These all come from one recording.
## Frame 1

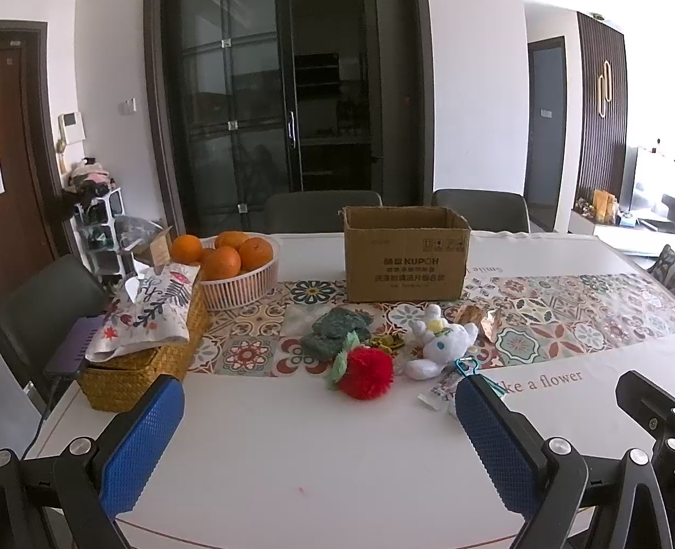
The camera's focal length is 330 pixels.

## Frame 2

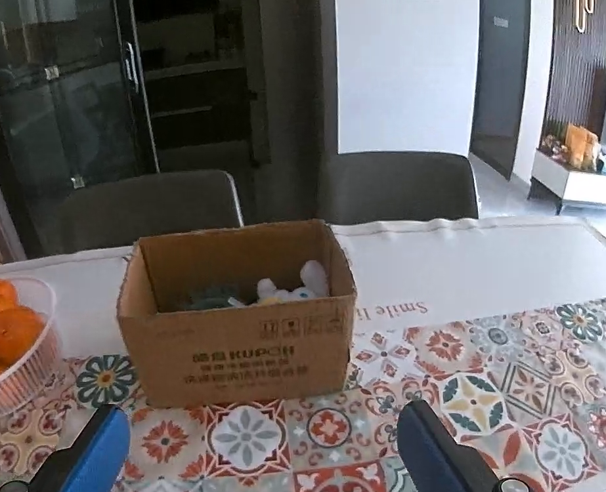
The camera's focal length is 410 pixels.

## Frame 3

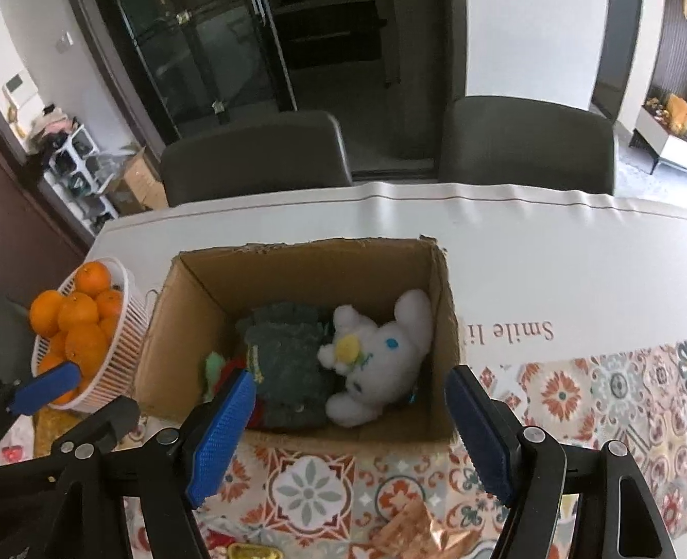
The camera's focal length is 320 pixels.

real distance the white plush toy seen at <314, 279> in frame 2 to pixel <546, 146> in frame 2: 271.9 centimetres
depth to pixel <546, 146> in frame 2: 244.6 centimetres
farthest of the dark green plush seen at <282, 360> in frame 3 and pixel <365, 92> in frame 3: pixel <365, 92> in frame 3
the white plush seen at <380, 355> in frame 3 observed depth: 26.1 centimetres
